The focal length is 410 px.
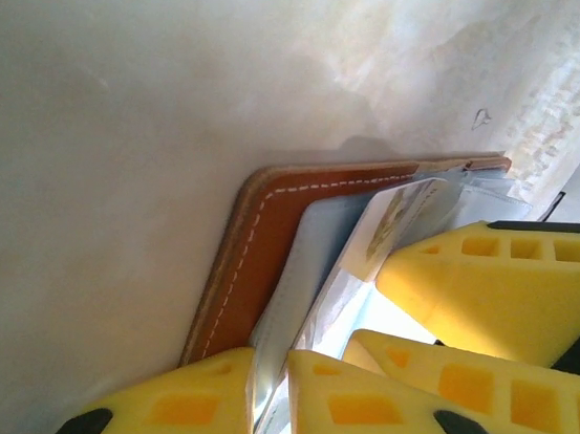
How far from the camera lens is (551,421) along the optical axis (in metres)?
0.078

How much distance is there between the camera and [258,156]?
6.3cm

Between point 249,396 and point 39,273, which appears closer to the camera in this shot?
point 39,273

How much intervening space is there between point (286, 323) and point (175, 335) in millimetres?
28

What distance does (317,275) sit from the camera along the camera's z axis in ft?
0.312

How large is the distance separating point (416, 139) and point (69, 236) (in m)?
0.084

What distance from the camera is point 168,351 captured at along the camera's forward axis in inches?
3.01

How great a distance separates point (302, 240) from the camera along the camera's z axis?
3.18 inches

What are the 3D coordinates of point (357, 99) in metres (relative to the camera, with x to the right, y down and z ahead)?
(0.012, -0.021, 0.074)

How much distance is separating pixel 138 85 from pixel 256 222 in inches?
1.23

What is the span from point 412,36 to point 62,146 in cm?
6.3

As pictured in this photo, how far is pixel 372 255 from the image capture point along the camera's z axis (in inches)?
4.53

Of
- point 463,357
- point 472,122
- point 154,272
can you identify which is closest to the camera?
point 154,272

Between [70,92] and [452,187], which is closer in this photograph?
[70,92]

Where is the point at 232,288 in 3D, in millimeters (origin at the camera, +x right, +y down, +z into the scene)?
(-10, 13, 74)

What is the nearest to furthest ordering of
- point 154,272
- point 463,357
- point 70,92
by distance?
point 70,92, point 154,272, point 463,357

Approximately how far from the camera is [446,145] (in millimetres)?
122

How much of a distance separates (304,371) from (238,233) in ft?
0.100

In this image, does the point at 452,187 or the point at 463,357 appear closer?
the point at 463,357

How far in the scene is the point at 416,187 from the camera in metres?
0.110

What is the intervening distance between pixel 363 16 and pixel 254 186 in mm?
31

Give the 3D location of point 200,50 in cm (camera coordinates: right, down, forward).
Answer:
(-1.0, -1.9, 4.6)

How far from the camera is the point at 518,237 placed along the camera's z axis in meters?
0.126
